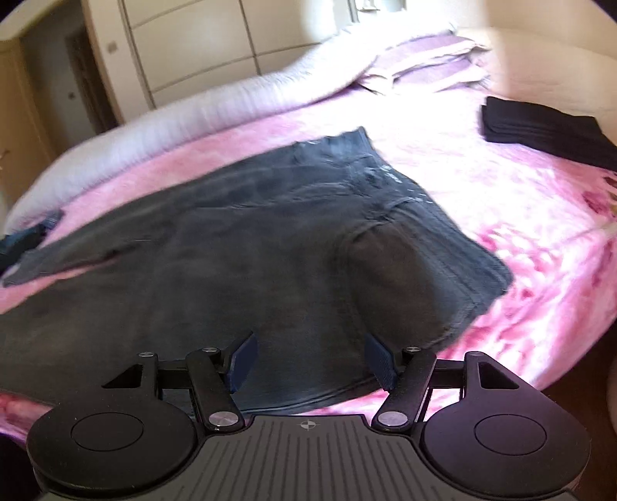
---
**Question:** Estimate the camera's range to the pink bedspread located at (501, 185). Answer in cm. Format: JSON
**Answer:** {"answer_cm": 28.7}

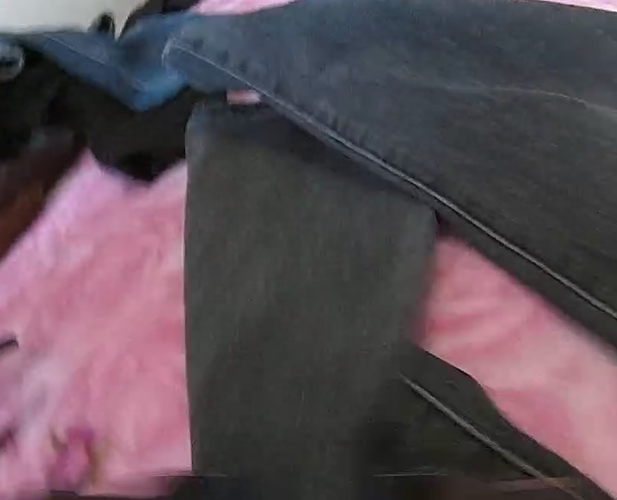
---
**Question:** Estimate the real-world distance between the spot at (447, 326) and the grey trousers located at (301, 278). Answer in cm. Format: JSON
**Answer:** {"answer_cm": 5.2}

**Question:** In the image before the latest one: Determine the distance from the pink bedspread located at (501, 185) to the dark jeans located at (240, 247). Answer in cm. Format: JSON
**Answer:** {"answer_cm": 32.3}

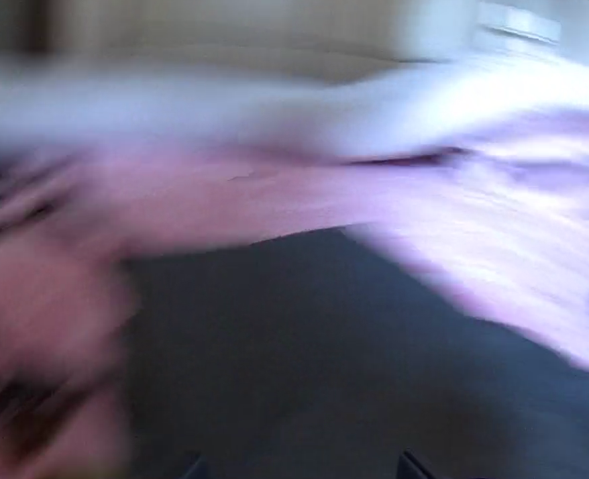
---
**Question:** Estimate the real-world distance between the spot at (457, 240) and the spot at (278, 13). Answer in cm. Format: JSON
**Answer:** {"answer_cm": 171.4}

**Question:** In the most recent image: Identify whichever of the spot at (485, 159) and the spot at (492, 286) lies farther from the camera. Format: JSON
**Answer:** {"answer": "spot at (485, 159)"}

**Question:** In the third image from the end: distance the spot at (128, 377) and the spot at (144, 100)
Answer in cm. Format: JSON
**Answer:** {"answer_cm": 232.4}

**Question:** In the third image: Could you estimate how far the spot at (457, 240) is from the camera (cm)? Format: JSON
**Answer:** {"answer_cm": 44.3}

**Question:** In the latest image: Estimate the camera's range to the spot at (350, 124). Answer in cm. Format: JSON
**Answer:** {"answer_cm": 81.4}

